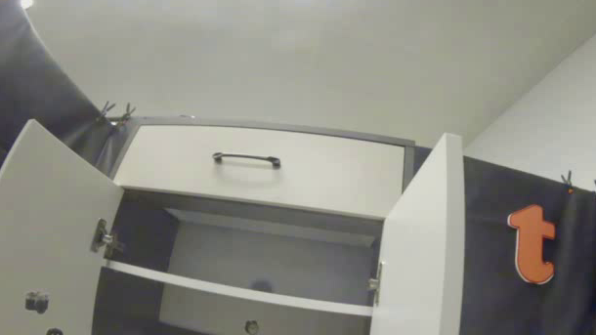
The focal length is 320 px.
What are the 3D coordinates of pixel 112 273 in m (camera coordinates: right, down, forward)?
(-0.360, 0.195, 0.492)

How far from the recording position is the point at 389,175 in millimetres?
499

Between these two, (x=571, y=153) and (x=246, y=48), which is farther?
(x=246, y=48)

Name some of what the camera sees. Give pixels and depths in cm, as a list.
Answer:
- drawer (265, 170): 51.1 cm

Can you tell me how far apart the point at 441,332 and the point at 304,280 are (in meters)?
0.538

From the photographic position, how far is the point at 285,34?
2.104 metres

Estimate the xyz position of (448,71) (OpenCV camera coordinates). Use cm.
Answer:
(108.9, -90.0, 214.6)

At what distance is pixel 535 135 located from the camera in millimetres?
1716

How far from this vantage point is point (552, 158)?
1.444 m

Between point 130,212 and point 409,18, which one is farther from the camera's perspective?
point 409,18

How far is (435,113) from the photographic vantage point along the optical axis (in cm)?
256.9

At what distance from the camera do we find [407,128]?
2804 mm

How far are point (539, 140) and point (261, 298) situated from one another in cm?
210.8

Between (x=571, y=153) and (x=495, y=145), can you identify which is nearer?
(x=571, y=153)

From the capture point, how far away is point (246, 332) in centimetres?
61.0

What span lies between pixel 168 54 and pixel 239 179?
2322 millimetres

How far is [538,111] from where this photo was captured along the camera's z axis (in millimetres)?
1806

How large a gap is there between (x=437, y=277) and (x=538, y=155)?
201.2 centimetres
